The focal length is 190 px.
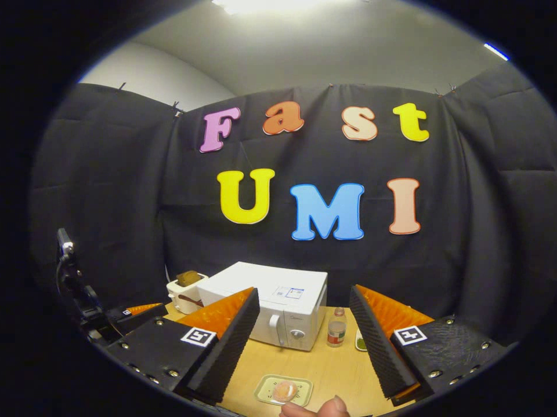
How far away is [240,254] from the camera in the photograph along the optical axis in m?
0.934

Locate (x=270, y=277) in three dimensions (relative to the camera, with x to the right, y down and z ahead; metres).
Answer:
(-0.035, 0.273, 0.617)

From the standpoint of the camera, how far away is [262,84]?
2161 millimetres

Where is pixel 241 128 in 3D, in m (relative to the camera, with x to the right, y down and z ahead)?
(-0.235, -0.540, 1.016)

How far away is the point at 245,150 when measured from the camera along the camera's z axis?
98.7cm

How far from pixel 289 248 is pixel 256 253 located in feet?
0.562

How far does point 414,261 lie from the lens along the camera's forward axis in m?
0.664

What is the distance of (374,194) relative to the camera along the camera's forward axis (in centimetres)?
77.6

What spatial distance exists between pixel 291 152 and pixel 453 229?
3.055 feet

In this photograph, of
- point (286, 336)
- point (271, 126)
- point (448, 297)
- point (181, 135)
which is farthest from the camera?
point (181, 135)

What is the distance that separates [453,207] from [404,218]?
277mm

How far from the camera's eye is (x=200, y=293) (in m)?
0.542

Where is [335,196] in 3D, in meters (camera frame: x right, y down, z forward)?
(0.264, -0.064, 0.836)

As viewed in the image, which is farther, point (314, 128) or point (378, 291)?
point (314, 128)

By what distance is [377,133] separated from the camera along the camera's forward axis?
31.29 inches

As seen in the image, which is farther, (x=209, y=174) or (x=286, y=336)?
(x=209, y=174)

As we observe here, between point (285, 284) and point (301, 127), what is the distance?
86.0 centimetres

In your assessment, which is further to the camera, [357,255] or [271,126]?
[271,126]

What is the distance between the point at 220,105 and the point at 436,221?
1.537 metres

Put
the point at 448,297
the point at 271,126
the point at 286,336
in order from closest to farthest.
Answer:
1. the point at 286,336
2. the point at 448,297
3. the point at 271,126

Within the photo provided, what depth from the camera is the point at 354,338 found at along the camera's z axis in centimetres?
46.3

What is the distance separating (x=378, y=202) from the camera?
769 millimetres

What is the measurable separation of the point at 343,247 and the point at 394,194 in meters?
0.370
